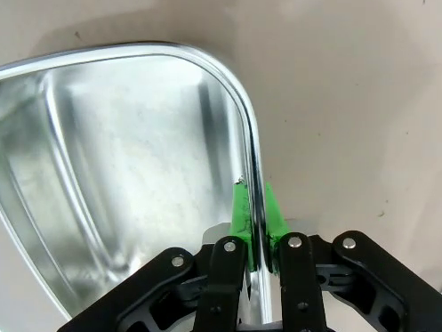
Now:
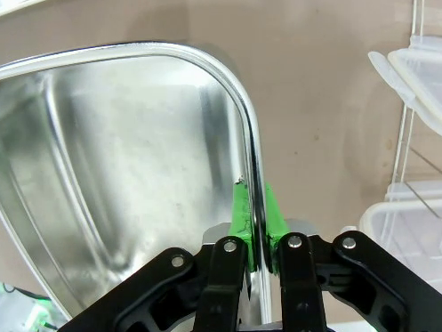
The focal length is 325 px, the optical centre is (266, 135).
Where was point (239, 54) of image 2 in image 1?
[269, 70]
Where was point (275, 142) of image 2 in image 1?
[314, 220]
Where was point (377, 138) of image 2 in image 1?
out of view
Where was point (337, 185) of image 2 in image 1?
hidden
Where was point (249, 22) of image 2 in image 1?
[295, 8]
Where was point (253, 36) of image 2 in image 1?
[301, 36]
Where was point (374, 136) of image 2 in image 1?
out of view
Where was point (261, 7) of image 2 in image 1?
out of view
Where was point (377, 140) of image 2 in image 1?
out of view
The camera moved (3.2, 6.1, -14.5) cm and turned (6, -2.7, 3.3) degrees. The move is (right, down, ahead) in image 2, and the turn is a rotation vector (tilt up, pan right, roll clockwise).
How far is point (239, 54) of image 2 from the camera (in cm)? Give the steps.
In image 1: (269, 70)
Lens distortion: small
Corrected for the turn = (269, 70) rotated by (-6, 2.7, -3.3) degrees = (281, 104)
Parallax in y = 104 - 54 = 50 px
Pixels from centre = 104 - 135 = -31 px
Depth = (focal length * move down - pixels from centre * move ahead) / parallax = (325 * 6.1 - (-31) * (-14.5)) / 50 = (1982.5 - 449.5) / 50 = 1533 / 50 = 30.7 cm
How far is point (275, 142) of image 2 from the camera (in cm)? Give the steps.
In image 1: (314, 220)
Lens distortion: small
Corrected for the turn = (314, 220) rotated by (-6, 2.7, -3.3) degrees = (338, 255)
Parallax in y = 255 - 142 = 113 px
Pixels from centre = 255 - 135 = 120 px
Depth = (focal length * move down - pixels from centre * move ahead) / parallax = (325 * 6.1 - 120 * (-14.5)) / 113 = (1982.5 - (-1740)) / 113 = 3722.5 / 113 = 32.9 cm
